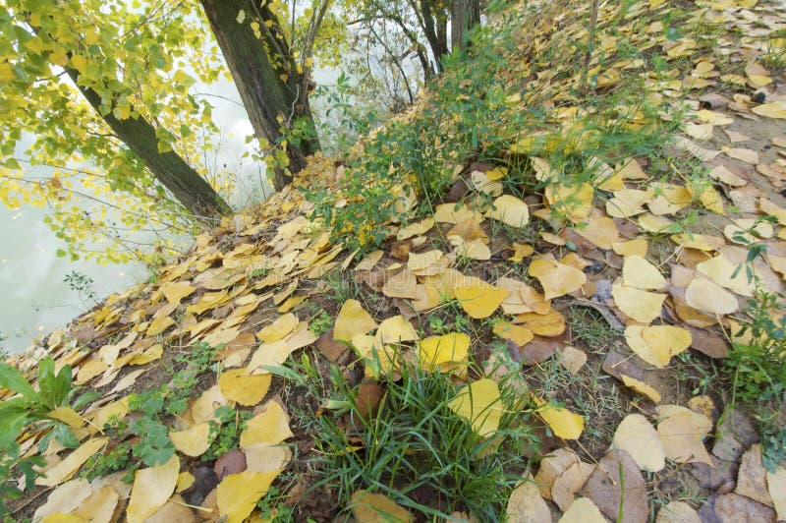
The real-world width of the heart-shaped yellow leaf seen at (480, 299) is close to 70 mm.
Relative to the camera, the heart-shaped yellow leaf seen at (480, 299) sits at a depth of 588 mm.
